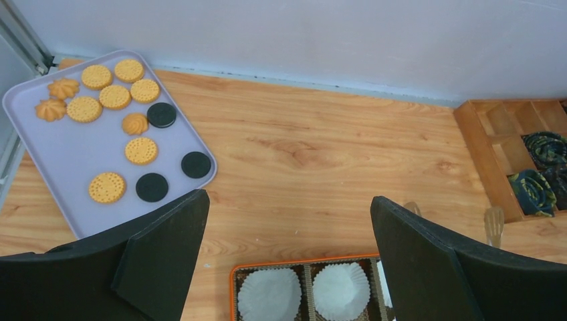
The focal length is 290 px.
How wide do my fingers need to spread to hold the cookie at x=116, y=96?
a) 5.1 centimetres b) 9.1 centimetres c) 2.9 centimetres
a) 5.1 centimetres

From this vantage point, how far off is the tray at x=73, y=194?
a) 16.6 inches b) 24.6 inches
a) 16.6 inches

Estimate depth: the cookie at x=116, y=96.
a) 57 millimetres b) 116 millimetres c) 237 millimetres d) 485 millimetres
d) 485 millimetres

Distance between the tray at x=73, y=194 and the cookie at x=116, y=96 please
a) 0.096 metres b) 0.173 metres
b) 0.173 metres

